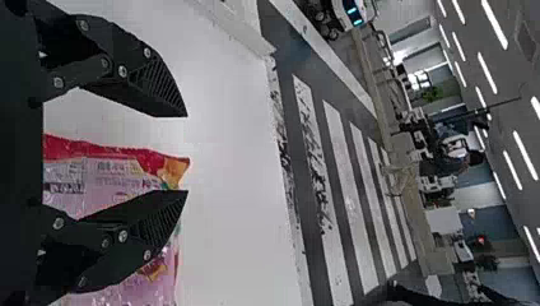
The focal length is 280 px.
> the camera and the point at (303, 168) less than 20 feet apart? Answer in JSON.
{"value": true}
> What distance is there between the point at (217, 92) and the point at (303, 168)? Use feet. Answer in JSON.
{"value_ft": 7}
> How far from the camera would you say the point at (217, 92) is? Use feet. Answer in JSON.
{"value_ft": 2}
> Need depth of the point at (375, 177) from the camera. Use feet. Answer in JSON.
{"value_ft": 15}
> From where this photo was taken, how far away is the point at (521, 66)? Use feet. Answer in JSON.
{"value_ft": 16}
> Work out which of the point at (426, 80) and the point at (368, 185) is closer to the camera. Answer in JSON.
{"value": "point at (368, 185)"}
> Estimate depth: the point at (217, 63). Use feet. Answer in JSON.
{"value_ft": 2}
